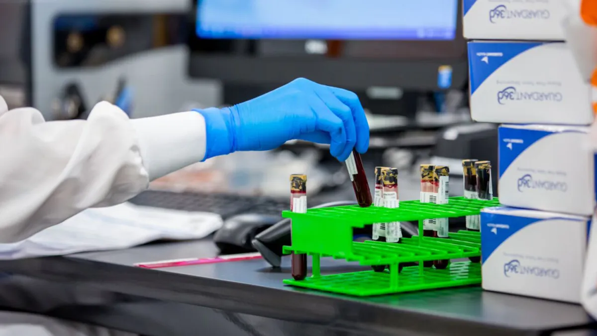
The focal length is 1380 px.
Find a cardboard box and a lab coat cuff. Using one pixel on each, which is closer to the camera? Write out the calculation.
Cardboard box: pixel (528, 84), depth: about 133.1 cm
Lab coat cuff: pixel (170, 142), depth: about 155.5 cm
Depths: 133.1 < 155.5
Answer: cardboard box
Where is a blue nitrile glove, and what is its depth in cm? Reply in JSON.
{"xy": [290, 121], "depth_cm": 154.1}
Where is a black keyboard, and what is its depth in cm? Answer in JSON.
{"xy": [212, 203], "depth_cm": 187.4}
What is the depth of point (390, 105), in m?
2.472
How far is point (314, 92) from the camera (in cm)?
154.9
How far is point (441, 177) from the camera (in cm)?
142.7
